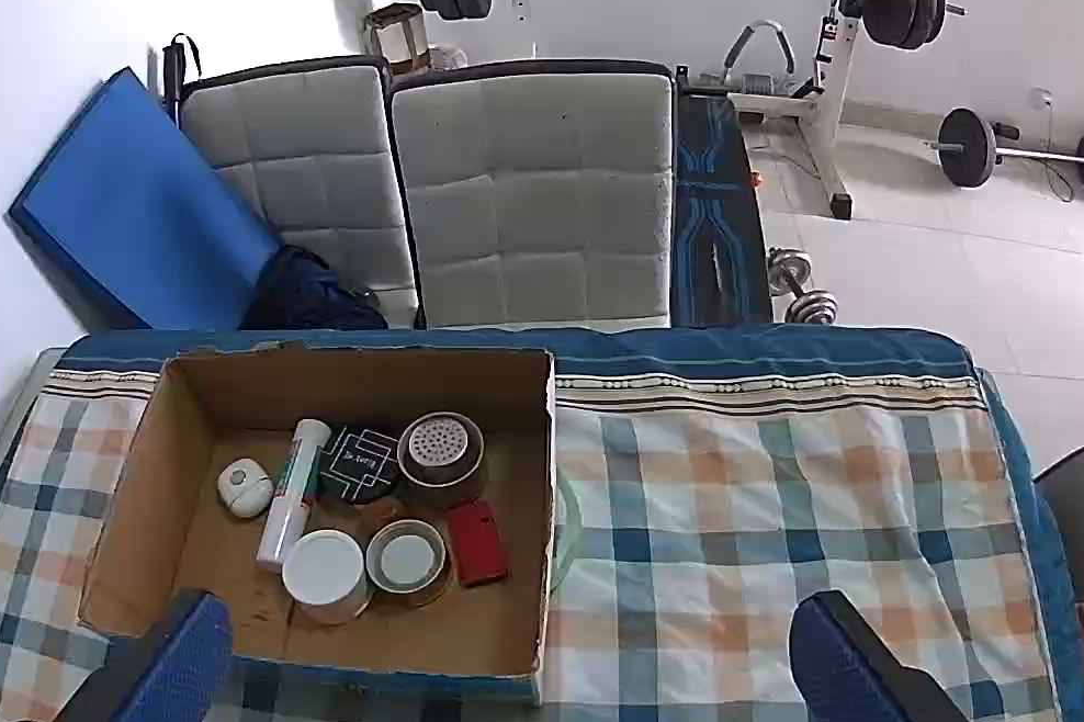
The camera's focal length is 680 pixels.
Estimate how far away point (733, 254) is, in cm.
159.1
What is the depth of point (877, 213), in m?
1.868
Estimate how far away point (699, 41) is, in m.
2.002
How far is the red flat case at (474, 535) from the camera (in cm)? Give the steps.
True size: about 7.2 cm
Endpoints: (467, 500), (485, 584)
Apparent size = sqrt((485 - 467)^2 + (584 - 500)^2) = 86 px
Depth = focal length * true size / apparent size = 680 * 7.2 / 86 = 56.9 cm
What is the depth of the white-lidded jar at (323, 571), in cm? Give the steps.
True size: about 7.4 cm
Endpoints: (311, 533), (341, 622)
Apparent size = sqrt((341 - 311)^2 + (622 - 533)^2) = 94 px
Depth = focal length * true size / apparent size = 680 * 7.4 / 94 = 53.5 cm
